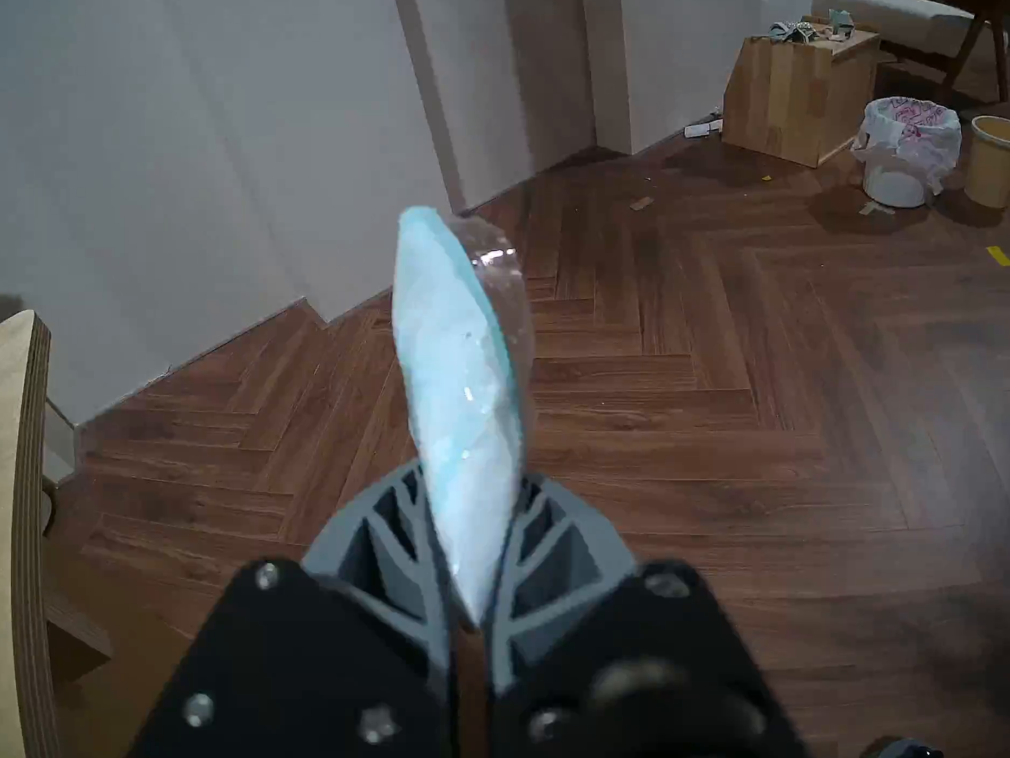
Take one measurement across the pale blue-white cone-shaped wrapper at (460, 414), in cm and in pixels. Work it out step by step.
Real span ≈ 2.3 cm
Edge pixels: (409, 422), (528, 404)
Span in the image = sqrt((528 - 409)^2 + (422 - 404)^2) = 120 px
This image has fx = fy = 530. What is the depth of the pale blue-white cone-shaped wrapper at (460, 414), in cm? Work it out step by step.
Depth = focal length * real span / span in the image = 530 * 2.3 / 120 = 10.2 cm
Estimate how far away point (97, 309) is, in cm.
133.4
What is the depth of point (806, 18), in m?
1.738
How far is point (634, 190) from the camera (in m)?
1.748
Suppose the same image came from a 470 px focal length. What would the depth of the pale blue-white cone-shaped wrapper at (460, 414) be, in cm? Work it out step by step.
Depth = focal length * real span / span in the image = 470 * 2.3 / 120 = 9.0 cm
